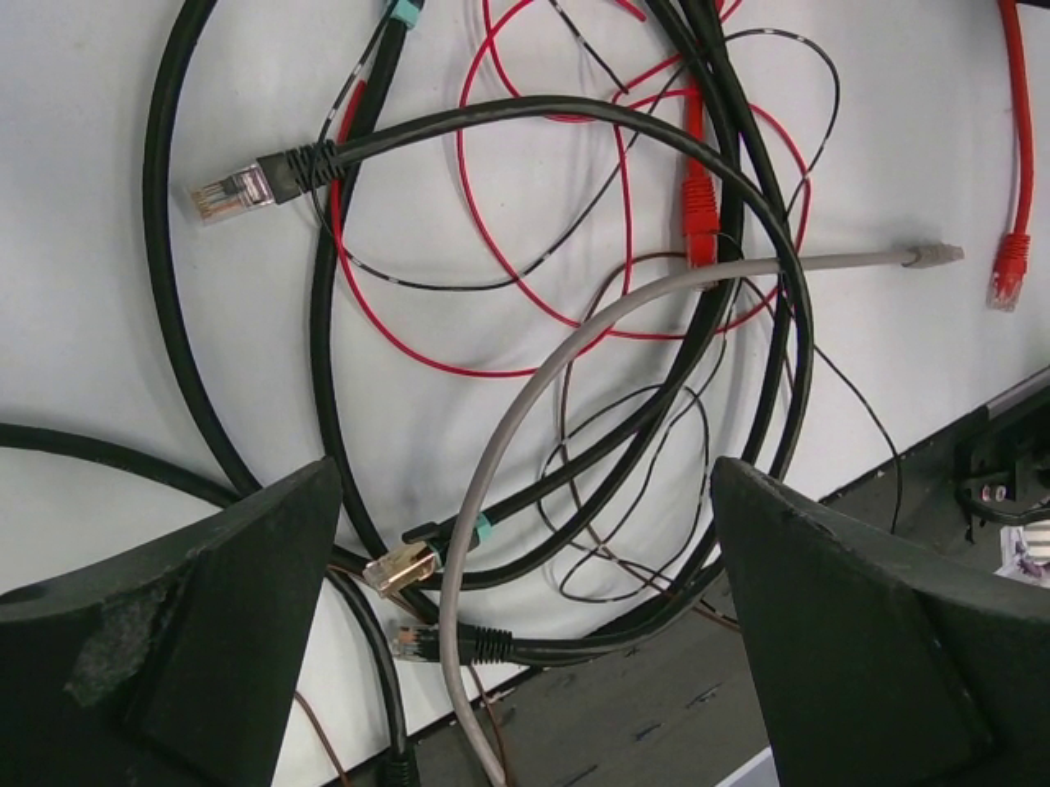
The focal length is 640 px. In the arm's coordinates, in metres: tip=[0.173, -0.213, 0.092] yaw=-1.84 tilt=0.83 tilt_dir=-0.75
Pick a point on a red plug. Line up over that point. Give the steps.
Red plug: pixel (701, 225)
Going straight down, the gripper lands at: (416, 412)
Gap right in the picture ~ 0.115 m
Gap up in the picture ~ 0.066 m
Picture right, in the arm's axes = (cos(yaw), sin(yaw)) = (cos(-1.84), sin(-1.84)) = (-0.266, -0.964)
Picture up, in the arm's axes = (-sin(yaw), cos(yaw)) = (0.964, -0.266)
Move = gap right * picture right + gap up * picture up = 0.115 * (-0.266, -0.964) + 0.066 * (0.964, -0.266) = (0.033, -0.128) m
Target = tip + move = (0.173, -0.213) + (0.033, -0.128) = (0.206, -0.341) m
Distance to move = sqrt(0.033**2 + (-0.128)**2) = 0.132 m
Lined up before the move (within 0.02 m)? 0.132 >= 0.02, so no
